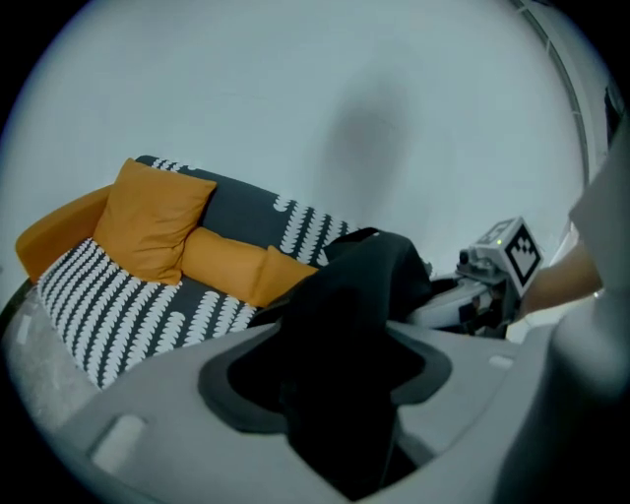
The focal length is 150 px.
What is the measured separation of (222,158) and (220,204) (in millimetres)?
160

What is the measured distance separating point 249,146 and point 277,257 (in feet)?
1.207

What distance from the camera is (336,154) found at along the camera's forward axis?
0.404 m

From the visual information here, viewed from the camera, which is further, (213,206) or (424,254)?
(424,254)

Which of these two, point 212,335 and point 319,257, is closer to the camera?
point 212,335

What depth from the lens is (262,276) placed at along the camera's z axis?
420 millimetres

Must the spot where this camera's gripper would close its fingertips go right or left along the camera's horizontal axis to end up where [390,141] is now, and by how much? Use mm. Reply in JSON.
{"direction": "right", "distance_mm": 209}

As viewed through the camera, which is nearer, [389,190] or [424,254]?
[389,190]

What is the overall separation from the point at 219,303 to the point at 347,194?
1.715 ft

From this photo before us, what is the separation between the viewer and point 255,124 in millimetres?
352

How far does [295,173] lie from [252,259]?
11.81 inches

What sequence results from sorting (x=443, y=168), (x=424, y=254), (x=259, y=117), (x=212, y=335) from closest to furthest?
(x=212, y=335)
(x=259, y=117)
(x=443, y=168)
(x=424, y=254)

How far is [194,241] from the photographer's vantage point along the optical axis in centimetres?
37.8

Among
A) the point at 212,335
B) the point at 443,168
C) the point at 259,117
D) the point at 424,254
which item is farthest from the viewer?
the point at 424,254

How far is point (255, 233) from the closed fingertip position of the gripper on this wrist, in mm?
418

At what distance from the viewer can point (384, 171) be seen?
0.423 metres

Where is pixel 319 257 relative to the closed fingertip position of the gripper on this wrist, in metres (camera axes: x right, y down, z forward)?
(-0.008, -0.033, 0.383)

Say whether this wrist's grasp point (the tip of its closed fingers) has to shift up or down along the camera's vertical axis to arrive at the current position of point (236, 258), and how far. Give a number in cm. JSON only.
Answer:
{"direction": "up", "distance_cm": 3.2}

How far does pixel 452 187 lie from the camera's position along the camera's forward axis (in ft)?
1.380

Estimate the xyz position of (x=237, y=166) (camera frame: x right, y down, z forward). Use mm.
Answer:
(-272, -282, 420)

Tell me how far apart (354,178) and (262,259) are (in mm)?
385

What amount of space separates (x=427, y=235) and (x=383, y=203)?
0.252m

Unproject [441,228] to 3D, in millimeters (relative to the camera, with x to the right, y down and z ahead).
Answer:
(505, -93, 513)

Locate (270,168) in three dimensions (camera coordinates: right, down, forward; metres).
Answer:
(-0.158, -0.265, 0.428)

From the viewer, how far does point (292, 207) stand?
18.08 inches

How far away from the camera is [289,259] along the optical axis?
0.467 metres

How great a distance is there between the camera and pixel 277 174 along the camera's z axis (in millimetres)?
439
